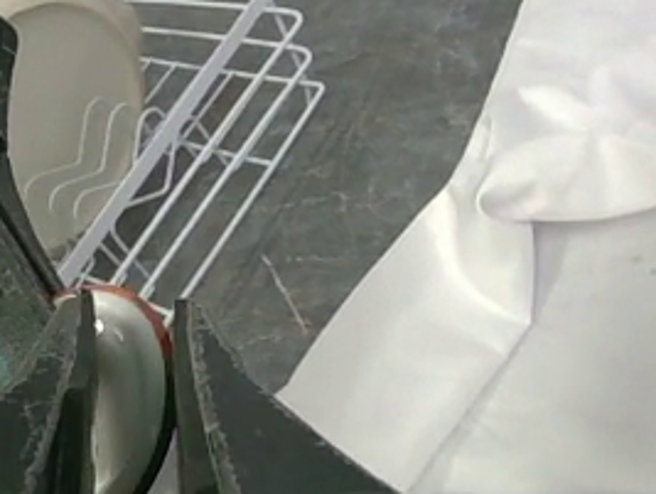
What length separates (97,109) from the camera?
1.900ft

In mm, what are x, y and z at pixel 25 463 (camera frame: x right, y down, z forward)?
(-27, 20, 84)

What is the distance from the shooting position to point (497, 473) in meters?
0.427

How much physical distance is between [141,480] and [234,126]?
50.8cm

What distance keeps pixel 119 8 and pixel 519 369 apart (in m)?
0.331

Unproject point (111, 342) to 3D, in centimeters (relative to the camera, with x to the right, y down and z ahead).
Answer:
(-3.3, 1.5, 14.5)

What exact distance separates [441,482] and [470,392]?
4.2cm

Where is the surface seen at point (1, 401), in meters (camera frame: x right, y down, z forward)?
(-0.035, 0.017, 0.100)

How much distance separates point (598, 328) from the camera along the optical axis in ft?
1.464

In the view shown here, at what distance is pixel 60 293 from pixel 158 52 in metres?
0.579

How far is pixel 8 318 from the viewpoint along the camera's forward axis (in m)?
0.154

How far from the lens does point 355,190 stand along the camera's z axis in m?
0.559

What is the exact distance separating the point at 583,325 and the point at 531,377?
0.032 metres

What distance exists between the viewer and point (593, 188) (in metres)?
0.454

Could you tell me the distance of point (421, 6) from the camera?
623 mm

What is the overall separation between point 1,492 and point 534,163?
1.303ft

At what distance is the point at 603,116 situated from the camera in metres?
0.497

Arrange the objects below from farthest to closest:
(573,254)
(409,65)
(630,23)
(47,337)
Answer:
1. (409,65)
2. (630,23)
3. (573,254)
4. (47,337)

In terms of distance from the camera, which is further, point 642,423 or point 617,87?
point 617,87

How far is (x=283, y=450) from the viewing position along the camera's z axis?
92 mm

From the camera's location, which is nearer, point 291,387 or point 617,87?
point 291,387

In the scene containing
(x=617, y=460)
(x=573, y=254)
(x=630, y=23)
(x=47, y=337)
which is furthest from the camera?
(x=630, y=23)

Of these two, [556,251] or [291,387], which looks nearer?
[291,387]
